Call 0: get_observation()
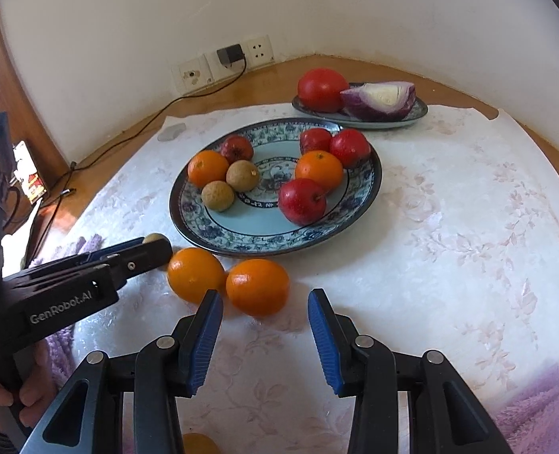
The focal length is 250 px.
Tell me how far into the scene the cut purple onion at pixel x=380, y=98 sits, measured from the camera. 19.6 centimetres
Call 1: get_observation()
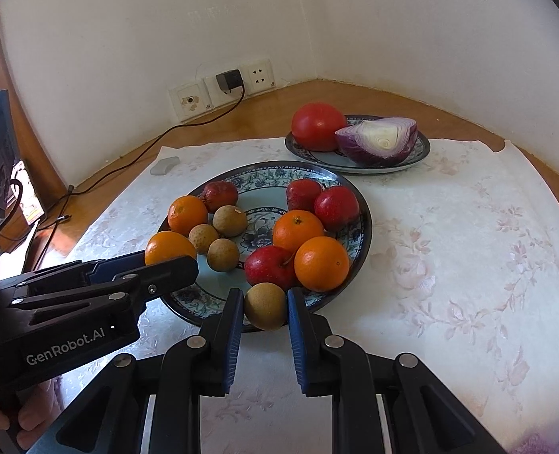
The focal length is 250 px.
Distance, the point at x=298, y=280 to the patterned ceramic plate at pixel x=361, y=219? 6.8 centimetres
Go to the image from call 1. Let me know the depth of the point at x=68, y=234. 28.8 centimetres
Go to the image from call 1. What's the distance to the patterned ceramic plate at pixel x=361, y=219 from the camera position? 17.2 centimetres
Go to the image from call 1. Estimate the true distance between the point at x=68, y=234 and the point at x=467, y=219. 51.8 centimetres
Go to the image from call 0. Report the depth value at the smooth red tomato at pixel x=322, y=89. 25.0 centimetres
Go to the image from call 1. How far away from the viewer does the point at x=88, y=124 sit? 39.2 centimetres
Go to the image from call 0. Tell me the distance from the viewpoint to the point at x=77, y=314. 7.2 centimetres
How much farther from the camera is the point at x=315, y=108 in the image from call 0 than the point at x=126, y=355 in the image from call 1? 20.9 centimetres
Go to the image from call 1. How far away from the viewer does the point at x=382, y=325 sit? 12.9 centimetres
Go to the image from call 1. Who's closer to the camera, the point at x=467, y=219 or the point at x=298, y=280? The point at x=298, y=280
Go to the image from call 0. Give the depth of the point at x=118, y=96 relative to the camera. 41.2 centimetres
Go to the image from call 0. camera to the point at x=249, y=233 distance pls 17.0 centimetres
